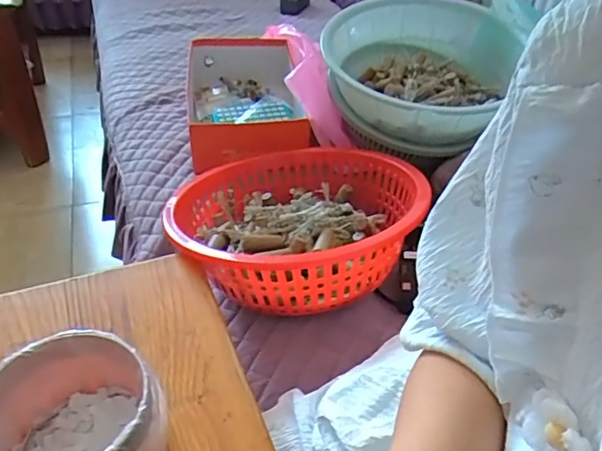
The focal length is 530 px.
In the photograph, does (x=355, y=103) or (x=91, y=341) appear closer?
(x=91, y=341)

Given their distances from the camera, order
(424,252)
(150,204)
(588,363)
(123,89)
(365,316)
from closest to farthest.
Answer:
(588,363), (424,252), (365,316), (150,204), (123,89)

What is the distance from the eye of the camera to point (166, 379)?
47.9cm

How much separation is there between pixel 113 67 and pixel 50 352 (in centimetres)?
101.7

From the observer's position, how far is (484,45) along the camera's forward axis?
2.853 ft

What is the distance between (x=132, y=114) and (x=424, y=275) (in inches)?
33.70

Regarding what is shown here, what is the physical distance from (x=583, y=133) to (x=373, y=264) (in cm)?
38.9

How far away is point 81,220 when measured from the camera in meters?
1.49

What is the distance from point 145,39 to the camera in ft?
4.35

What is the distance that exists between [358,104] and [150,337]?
0.42 meters

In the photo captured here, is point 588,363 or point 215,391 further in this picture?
point 215,391

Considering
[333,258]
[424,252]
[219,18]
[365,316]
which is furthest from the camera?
[219,18]

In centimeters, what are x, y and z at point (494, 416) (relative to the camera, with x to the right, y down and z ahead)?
(10.4, 10.3, 28.8)

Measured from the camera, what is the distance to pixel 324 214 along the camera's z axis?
2.243 ft

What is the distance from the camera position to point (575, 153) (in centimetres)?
22.2

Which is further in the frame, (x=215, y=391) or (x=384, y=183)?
(x=384, y=183)

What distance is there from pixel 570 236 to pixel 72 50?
97.13 inches

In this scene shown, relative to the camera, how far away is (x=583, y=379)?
24.0cm

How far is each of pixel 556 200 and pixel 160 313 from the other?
1.327 feet

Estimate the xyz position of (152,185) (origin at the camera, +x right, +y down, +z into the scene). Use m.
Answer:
(-0.239, -0.064, 0.862)

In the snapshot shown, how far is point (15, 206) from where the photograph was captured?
1.52m

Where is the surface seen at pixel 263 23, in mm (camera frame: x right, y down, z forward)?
(-100, -541, 1431)

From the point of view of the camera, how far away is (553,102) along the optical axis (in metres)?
0.22
